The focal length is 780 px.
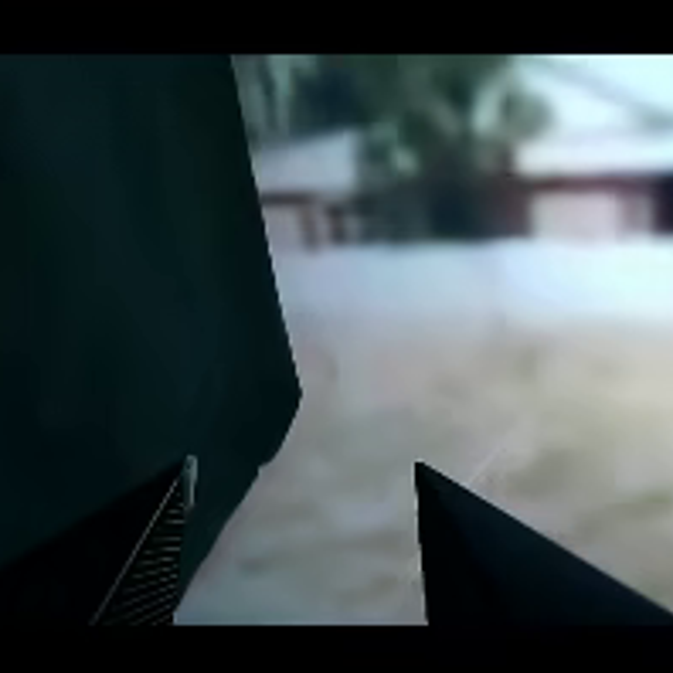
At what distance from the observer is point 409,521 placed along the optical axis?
320 mm

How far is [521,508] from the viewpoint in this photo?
29.5 cm

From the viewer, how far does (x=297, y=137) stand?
294 mm

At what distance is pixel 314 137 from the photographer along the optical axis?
291 millimetres

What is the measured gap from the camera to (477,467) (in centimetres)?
30.0

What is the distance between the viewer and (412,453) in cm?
31.1

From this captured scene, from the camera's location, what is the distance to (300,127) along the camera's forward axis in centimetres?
29.2

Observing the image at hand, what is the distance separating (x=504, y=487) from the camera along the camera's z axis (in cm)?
29.7
